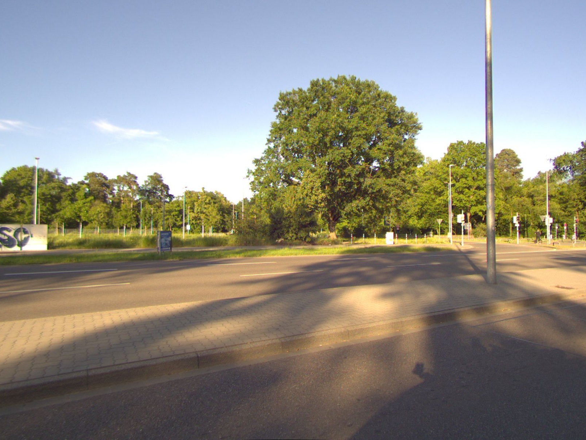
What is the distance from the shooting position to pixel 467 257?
16163mm

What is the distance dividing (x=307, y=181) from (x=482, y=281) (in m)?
24.9

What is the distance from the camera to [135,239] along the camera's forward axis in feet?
79.1

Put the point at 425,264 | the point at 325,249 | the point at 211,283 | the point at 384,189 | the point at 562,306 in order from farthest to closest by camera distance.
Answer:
the point at 384,189
the point at 325,249
the point at 425,264
the point at 211,283
the point at 562,306

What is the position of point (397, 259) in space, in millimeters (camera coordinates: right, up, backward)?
(4297, -1568, -14812)

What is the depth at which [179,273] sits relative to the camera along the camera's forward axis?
10.1m

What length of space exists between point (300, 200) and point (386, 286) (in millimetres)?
23539

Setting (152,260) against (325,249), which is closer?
(152,260)

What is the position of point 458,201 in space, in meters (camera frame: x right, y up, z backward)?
(36.48, 3.91, -80.07)

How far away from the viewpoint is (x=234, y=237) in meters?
27.4

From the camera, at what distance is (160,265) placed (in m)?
11.9

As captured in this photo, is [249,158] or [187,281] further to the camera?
[249,158]

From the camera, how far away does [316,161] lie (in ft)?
138

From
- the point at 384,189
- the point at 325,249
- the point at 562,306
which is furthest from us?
the point at 384,189

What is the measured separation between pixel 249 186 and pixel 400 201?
61.2 ft

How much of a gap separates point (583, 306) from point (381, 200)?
4612 centimetres

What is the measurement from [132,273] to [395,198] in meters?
41.8

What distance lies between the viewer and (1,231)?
19.2 m

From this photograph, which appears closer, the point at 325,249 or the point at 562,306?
the point at 562,306

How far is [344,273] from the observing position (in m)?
10.3

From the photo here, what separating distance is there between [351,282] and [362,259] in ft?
24.4

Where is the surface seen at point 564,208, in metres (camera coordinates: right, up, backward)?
(56.95, 2.24, -76.44)

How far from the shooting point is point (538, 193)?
75771 millimetres
